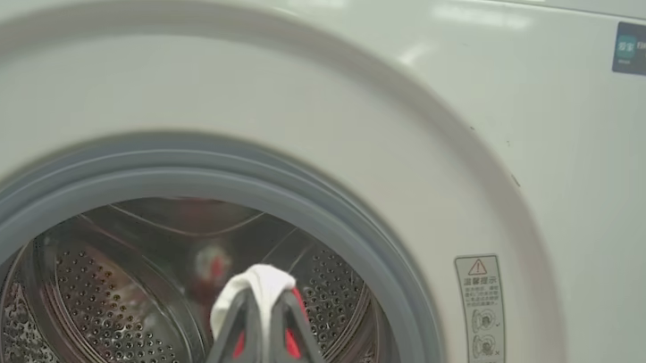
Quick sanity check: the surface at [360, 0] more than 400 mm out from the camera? No
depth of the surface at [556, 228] About 251 mm
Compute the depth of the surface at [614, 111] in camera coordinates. About 250 mm
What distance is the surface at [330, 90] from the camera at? About 227 mm
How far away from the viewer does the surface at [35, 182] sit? About 205 mm
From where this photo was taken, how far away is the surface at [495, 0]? About 231 mm
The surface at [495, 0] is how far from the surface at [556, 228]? About 120 mm
